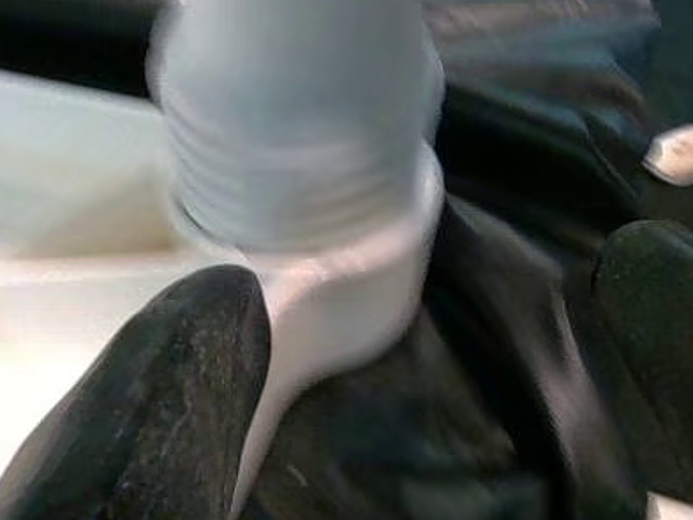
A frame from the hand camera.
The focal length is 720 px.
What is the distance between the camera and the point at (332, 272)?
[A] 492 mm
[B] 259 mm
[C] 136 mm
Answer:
C
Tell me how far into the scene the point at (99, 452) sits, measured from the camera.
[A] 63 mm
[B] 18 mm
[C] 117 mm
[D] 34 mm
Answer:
A
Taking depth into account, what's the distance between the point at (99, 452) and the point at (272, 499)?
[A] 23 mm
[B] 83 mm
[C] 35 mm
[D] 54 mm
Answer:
B
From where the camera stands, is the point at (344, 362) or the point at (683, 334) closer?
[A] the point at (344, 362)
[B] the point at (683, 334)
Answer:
B
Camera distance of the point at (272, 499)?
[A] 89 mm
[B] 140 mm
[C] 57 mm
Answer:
B
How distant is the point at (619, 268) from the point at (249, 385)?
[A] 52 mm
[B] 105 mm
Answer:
A
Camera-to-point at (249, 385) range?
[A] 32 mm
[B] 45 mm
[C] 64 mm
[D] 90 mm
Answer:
D
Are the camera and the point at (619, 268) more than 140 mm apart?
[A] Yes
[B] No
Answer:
B
